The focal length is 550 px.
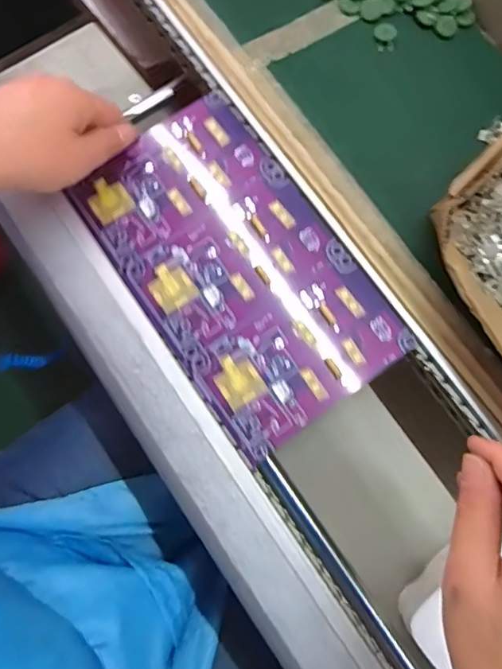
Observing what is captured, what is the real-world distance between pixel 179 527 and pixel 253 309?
25.9 centimetres

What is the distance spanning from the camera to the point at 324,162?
1.309 ft

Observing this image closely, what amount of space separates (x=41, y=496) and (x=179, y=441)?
21.4 cm

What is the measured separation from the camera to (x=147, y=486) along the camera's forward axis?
526 millimetres

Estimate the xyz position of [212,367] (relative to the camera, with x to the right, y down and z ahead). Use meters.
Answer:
(-0.027, 0.023, 0.384)

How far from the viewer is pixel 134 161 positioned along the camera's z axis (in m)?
0.42

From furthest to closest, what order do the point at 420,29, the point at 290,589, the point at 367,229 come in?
1. the point at 420,29
2. the point at 367,229
3. the point at 290,589

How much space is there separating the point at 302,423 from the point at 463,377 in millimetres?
114

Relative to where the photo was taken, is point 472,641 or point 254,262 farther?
point 254,262

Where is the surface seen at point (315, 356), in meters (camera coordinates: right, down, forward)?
(0.045, 0.015, 0.381)

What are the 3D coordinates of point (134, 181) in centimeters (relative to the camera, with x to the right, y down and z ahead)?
(-8.8, -11.6, 41.5)

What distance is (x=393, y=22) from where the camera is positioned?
429 mm

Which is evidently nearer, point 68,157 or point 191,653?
point 68,157

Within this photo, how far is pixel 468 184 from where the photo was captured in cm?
32.1

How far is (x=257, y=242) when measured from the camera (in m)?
0.40

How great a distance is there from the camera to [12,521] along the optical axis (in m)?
0.48

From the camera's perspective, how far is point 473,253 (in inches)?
14.36

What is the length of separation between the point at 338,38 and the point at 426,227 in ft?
0.55

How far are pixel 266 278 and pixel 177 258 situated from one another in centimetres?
6.7

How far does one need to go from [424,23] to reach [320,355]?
11.27 inches

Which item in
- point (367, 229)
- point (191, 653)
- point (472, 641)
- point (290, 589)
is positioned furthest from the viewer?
point (191, 653)

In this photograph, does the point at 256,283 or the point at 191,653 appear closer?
the point at 256,283

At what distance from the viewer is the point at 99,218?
16.00 inches
